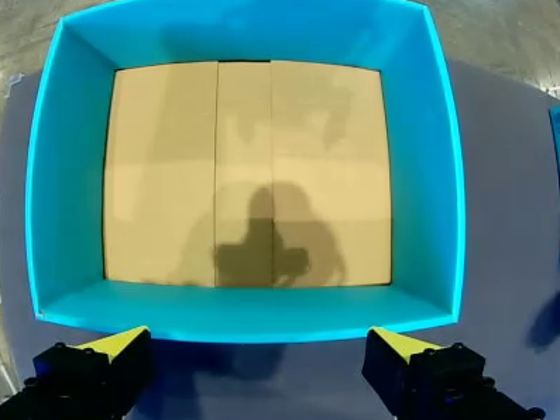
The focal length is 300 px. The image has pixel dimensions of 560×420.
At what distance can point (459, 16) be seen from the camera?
119.9 centimetres

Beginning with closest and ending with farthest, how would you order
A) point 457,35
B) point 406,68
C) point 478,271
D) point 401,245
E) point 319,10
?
1. point 319,10
2. point 406,68
3. point 401,245
4. point 478,271
5. point 457,35

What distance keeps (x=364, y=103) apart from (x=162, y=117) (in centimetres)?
25.1

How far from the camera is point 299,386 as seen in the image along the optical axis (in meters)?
0.34

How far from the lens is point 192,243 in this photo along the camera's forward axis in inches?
13.08

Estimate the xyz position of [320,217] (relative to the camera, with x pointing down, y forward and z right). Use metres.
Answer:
(0.009, 0.343, 0.047)

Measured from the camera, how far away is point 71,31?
215 mm

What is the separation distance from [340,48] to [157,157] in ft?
0.83

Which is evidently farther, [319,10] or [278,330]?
[319,10]

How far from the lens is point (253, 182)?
33.9 cm

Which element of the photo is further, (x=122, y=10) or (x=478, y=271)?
(x=478, y=271)

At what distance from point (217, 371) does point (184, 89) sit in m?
0.36

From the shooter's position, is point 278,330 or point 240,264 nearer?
point 278,330

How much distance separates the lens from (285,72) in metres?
0.34

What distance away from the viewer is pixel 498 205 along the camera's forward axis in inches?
14.46

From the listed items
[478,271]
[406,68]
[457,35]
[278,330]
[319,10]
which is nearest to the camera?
[278,330]

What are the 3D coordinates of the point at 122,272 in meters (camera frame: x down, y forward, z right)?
(0.077, 0.324, -0.194)

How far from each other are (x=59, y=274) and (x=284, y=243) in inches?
9.69

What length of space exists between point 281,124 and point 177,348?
0.997ft

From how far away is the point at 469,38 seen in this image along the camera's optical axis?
1193 mm

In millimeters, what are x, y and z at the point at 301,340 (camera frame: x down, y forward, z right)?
(94, 201, 16)

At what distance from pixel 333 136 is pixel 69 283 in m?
0.34

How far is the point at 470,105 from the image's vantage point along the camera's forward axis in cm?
36.9
